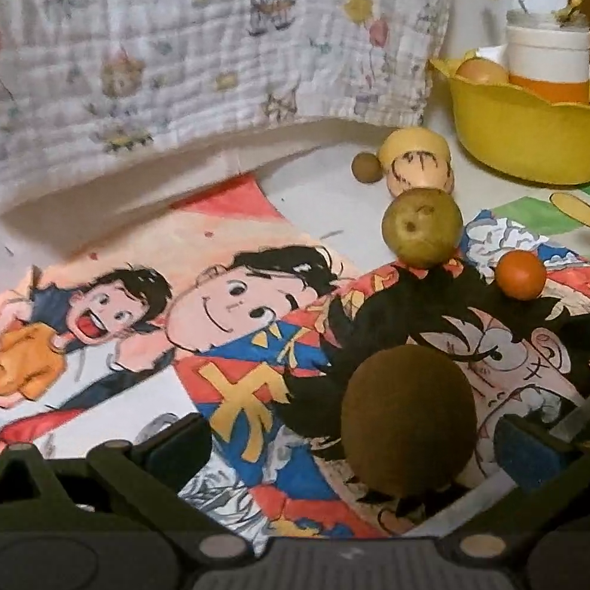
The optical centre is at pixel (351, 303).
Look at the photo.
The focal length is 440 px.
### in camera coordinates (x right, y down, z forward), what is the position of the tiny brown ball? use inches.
[0.5, -5.0, 15.1]

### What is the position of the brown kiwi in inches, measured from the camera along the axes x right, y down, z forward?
[0.8, 1.6, 6.3]

